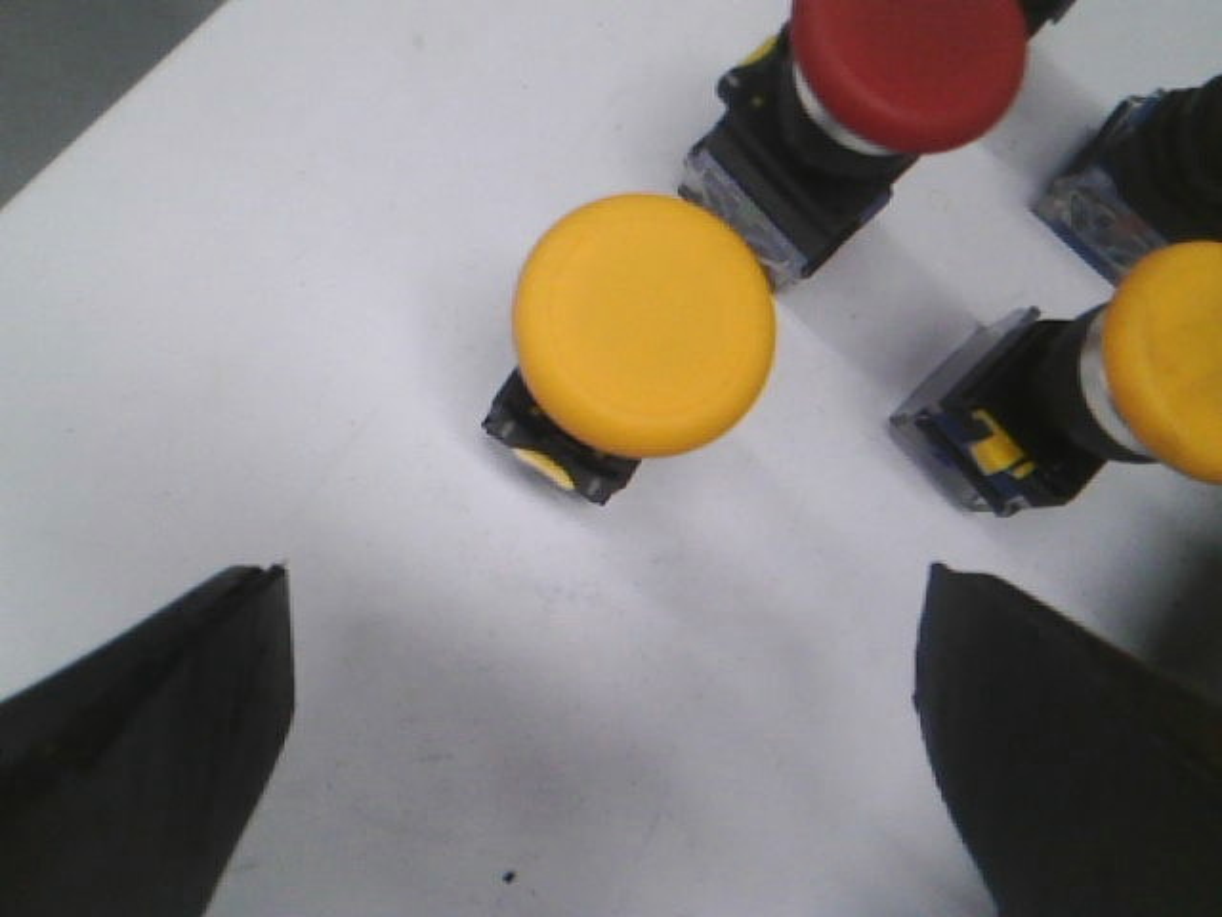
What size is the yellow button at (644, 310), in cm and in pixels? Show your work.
Physical span: about 3.8 cm
Edges: (644, 195), (644, 455)
Apparent span = 455 - 195 = 260 px
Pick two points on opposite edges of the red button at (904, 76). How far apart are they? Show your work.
Physical span: about 3.5 cm
Edges: (804, 76), (1020, 76)
Apparent span = 1020 - 804 = 216 px
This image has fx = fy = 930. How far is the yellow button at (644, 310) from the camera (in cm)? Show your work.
Distance = focal length * physical span / apparent span = 930 * 3.8 / 260 = 13.6 cm
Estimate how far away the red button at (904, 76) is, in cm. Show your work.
Distance = focal length * physical span / apparent span = 930 * 3.5 / 216 = 15.1 cm
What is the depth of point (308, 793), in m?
0.184
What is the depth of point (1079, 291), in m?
0.229
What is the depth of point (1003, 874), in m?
0.088
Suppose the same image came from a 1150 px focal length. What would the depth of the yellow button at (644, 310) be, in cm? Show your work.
Distance = focal length * physical span / apparent span = 1150 * 3.8 / 260 = 16.8 cm
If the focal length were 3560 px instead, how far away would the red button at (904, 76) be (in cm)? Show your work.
Distance = focal length * physical span / apparent span = 3560 * 3.5 / 216 = 57.7 cm
